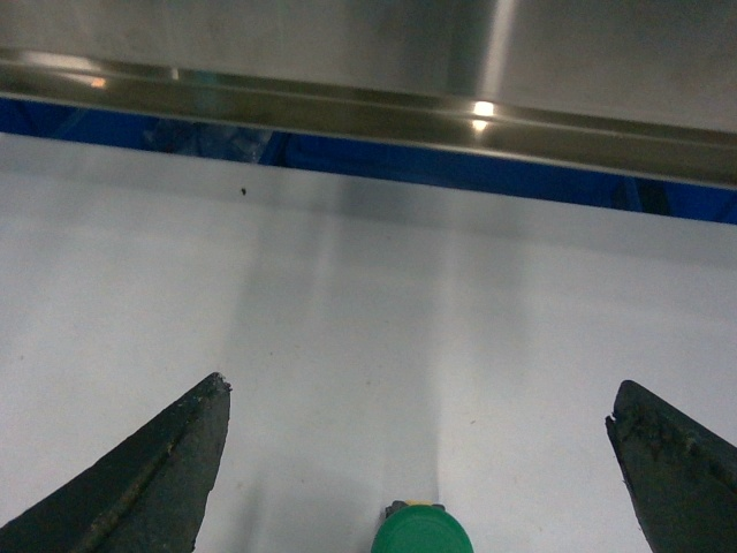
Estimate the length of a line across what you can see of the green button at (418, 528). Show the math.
Actual span: about 3.0 cm
Edges: (379, 528), (463, 528)
Apparent span = 463 - 379 = 84 px
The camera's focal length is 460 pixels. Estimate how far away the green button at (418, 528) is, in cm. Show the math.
Depth = focal length * actual span / apparent span = 460 * 3.0 / 84 = 16.4 cm
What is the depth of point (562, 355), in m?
0.282
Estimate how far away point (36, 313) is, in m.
0.290
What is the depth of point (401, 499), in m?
0.241
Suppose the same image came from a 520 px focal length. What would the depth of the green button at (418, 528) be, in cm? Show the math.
Depth = focal length * actual span / apparent span = 520 * 3.0 / 84 = 18.6 cm
